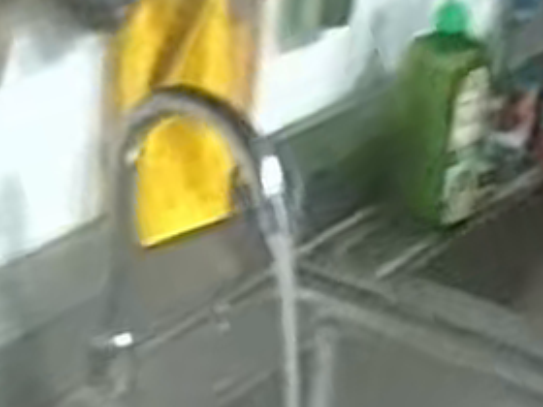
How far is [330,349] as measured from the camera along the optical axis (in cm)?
142.9

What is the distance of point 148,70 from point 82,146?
0.083 meters

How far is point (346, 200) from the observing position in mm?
1552

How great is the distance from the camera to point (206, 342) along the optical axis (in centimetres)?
137.1

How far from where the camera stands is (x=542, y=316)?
72.33 inches

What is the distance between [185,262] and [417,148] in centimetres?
34.5

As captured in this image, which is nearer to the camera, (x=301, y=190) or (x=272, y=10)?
(x=272, y=10)

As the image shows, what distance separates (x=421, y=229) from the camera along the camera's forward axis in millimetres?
1581

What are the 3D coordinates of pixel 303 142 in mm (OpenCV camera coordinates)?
(31, -60, 1531)

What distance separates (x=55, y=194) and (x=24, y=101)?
86 mm

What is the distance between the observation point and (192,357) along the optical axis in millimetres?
1354

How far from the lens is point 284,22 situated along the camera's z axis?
140.0cm

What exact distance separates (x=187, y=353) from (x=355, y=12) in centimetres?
40.4

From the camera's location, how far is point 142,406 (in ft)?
4.101

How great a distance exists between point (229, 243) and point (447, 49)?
0.317 metres

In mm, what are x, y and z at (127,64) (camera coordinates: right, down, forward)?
(-112, -108, 1207)

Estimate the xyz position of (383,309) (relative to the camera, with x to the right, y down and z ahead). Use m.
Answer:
(0.104, 0.098, 1.450)

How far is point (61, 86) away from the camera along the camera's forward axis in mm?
1205

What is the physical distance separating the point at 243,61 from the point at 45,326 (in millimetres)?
289

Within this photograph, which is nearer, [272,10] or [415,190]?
[272,10]
